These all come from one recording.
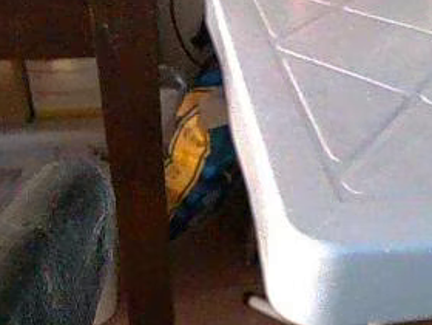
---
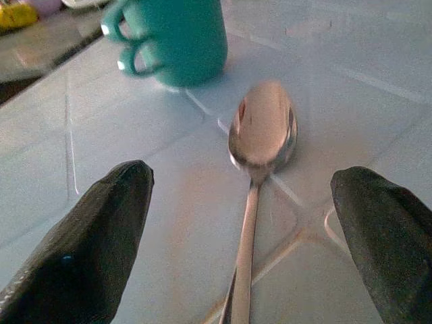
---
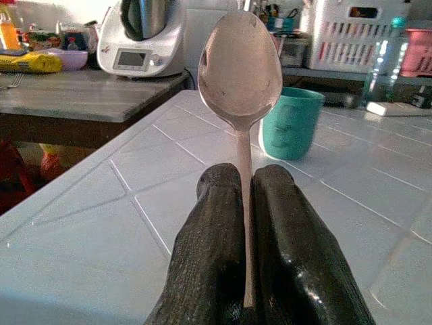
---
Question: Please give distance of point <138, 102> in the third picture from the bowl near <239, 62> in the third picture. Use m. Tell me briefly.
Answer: Somewhere around 0.545 meters.

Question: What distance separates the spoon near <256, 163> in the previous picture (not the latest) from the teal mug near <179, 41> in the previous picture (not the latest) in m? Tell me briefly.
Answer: Roughly 0.120 meters.

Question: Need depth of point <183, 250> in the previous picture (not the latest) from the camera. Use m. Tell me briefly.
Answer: 0.125 meters, roughly.

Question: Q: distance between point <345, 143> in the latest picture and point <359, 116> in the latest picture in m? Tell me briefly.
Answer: Around 0.224 meters.

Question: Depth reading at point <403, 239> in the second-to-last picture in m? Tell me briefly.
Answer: It's about 0.065 meters away.

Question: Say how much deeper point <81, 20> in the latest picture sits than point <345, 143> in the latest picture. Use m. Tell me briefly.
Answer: Roughly 0.607 meters.

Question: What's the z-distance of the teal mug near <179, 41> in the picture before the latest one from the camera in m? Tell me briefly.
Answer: Approximately 0.205 meters.

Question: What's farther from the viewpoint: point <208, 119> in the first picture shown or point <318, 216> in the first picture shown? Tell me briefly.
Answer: Farther: point <208, 119> in the first picture shown

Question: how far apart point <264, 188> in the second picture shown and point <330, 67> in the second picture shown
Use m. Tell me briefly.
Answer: Close to 0.133 meters.

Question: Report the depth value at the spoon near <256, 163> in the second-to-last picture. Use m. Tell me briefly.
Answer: About 0.143 meters from the camera.

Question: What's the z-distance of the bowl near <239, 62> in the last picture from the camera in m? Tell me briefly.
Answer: It's 0.132 meters away.

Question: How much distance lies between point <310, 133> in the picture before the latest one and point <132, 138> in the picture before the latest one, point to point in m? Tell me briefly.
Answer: Roughly 0.128 meters.

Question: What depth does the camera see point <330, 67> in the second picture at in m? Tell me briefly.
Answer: The depth is 0.216 meters.

